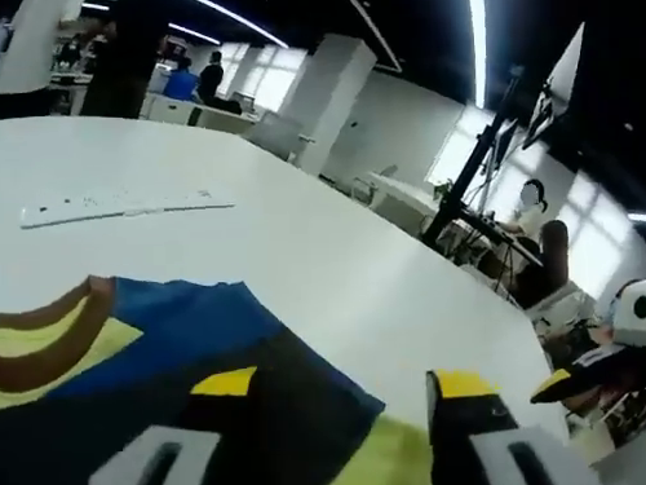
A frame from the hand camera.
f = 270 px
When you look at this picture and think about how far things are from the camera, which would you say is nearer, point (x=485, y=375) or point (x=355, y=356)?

Point (x=355, y=356).

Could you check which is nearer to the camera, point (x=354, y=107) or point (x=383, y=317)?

Point (x=383, y=317).

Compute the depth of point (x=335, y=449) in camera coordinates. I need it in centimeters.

10.9cm.

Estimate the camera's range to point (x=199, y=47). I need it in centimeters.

536.5cm.

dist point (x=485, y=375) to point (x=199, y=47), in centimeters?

827.9cm.

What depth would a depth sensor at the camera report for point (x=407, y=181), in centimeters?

449.9cm.

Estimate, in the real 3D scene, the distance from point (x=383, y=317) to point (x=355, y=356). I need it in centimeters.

8.0cm.

